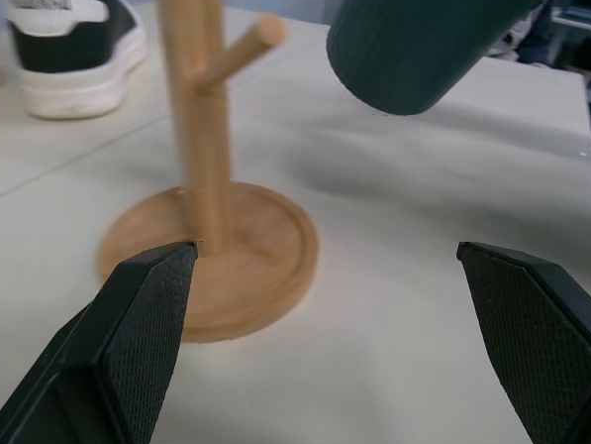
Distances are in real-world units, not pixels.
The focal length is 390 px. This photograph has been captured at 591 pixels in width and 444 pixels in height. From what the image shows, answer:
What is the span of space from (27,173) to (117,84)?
0.145 meters

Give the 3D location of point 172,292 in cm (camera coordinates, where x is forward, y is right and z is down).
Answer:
(8.4, -2.7, 1.5)

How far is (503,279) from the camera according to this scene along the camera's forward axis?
0.081m

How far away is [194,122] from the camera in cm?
17.4

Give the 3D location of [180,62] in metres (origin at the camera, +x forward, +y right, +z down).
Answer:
(0.160, -0.047, -0.065)

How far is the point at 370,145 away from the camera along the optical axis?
0.365 meters

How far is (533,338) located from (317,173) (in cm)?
25.6

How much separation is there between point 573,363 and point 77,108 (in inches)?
16.22

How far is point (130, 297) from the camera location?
6.7 centimetres

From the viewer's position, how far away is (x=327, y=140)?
36.4 cm

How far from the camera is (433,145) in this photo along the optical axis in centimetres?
37.6

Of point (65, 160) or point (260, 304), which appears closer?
point (260, 304)

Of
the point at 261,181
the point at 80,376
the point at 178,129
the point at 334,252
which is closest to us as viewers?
the point at 80,376

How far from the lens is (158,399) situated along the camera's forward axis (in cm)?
7.3

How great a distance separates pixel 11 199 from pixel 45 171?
0.038 meters

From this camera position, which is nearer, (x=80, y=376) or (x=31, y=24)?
(x=80, y=376)

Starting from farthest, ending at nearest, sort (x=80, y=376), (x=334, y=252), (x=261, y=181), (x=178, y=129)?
(x=261, y=181) > (x=334, y=252) > (x=178, y=129) > (x=80, y=376)

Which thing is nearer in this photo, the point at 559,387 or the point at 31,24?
the point at 559,387

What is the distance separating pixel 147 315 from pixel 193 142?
0.406 ft

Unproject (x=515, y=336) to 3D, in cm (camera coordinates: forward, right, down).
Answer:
(7.6, 4.3, 2.3)

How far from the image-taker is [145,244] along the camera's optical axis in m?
0.226

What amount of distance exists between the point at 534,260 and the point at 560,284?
0.010m

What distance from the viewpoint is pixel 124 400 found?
61mm
